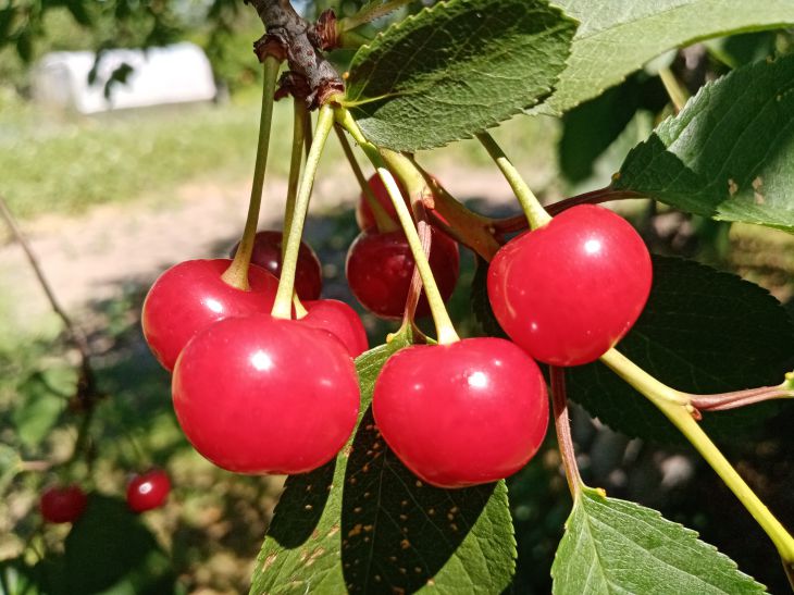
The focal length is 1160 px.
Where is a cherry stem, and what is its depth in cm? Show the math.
Position in the image: (256, 199)
Edge pixels: (238, 288), (275, 58)
Span in the image = sqrt((275 - 238)^2 + (288 - 58)^2) = 233 px
Actual span ≈ 3.0 cm
Distance from the camera = focal length * actual span / span in the image = 1160 * 3.0 / 233 = 14.9 cm
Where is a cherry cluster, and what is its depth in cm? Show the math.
Position in the image: (421, 385)
Edge pixels: (173, 381), (639, 311)
Span in the image = sqrt((639 - 173)^2 + (381 - 311)^2) = 471 px
Actual span ≈ 5.2 cm
Distance from the camera = focal length * actual span / span in the image = 1160 * 5.2 / 471 = 12.8 cm
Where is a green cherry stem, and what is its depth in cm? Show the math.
Position in the image: (406, 219)
Edge pixels: (340, 108), (454, 341)
Span in the image = sqrt((454 - 340)^2 + (341 - 108)^2) = 259 px
Actual span ≈ 3.0 cm
Distance from the camera = focal length * actual span / span in the image = 1160 * 3.0 / 259 = 13.4 cm
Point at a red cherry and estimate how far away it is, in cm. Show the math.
Position in the image: (265, 395)
Edge pixels: (172, 384), (357, 406)
Span in the image = sqrt((357 - 172)^2 + (406 - 384)^2) = 186 px
Actual span ≈ 2.0 cm
Distance from the camera = focal length * actual span / span in the image = 1160 * 2.0 / 186 = 12.5 cm
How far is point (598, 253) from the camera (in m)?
0.129
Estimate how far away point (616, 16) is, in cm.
14.0
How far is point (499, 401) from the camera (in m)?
0.126
